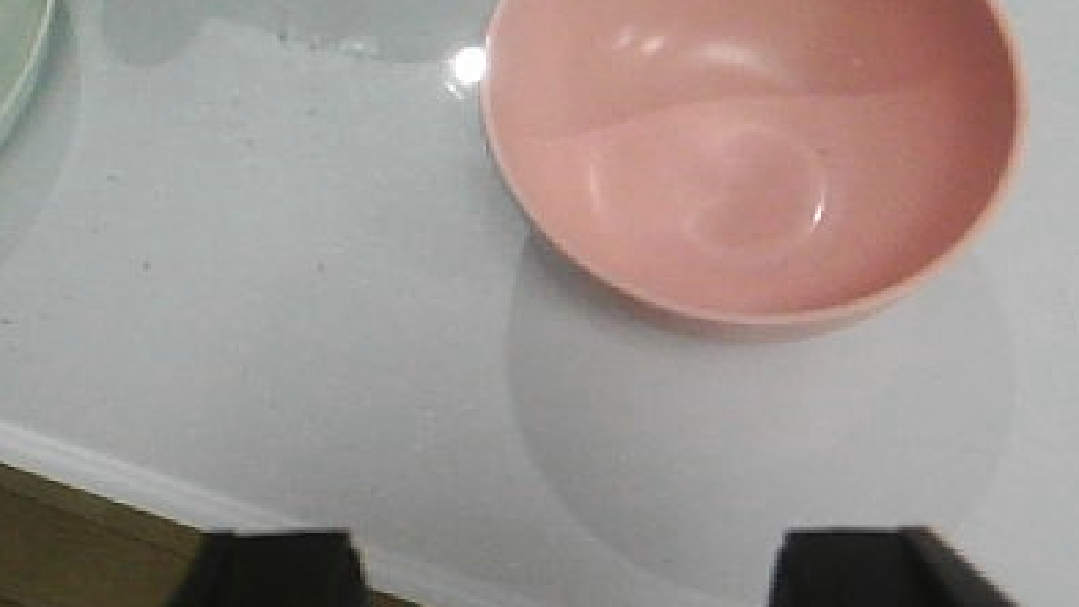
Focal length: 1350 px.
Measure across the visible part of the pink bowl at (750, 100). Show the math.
Physical size ~ 13.1 cm
Opposite edges: (484, 101), (1022, 101)
Apparent size = 1022 - 484 = 538 px
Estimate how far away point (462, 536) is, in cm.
34.6
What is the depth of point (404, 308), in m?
0.37
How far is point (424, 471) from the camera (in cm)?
35.3
